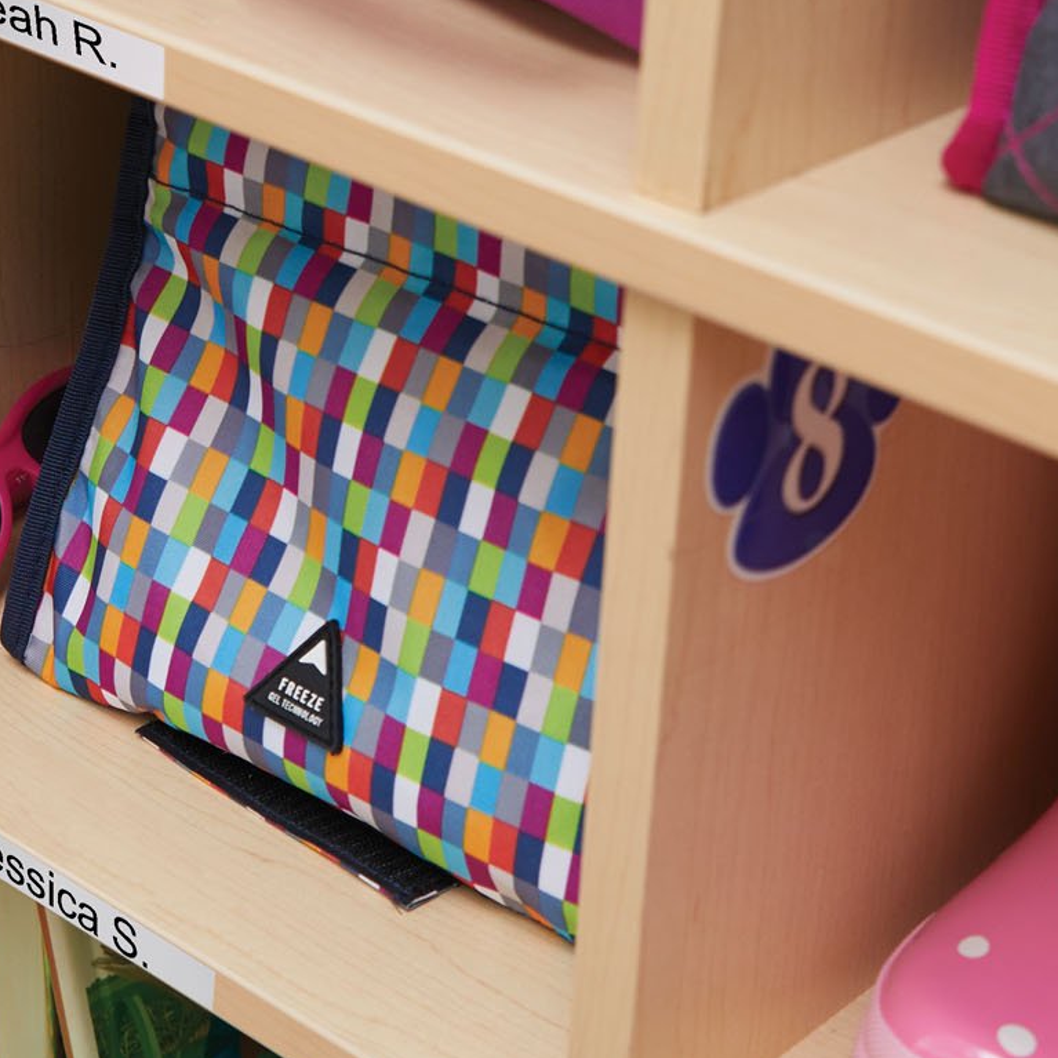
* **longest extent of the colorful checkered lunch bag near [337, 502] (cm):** 28
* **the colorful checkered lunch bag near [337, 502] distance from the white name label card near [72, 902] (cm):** 14
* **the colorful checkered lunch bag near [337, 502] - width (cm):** 20
